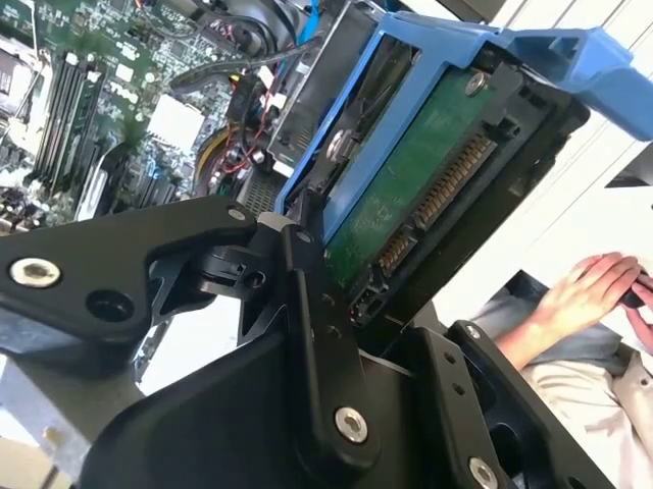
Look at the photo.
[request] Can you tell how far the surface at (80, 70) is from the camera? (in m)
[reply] Around 0.369 m.
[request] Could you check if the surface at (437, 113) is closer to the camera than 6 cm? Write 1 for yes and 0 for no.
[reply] 0
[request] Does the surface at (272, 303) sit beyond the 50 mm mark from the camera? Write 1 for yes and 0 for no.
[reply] 1
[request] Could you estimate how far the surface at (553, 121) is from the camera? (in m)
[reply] Around 0.081 m.
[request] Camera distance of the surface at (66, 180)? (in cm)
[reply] Around 42.3 cm.
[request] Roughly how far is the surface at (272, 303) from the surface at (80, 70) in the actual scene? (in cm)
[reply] Around 38.3 cm.
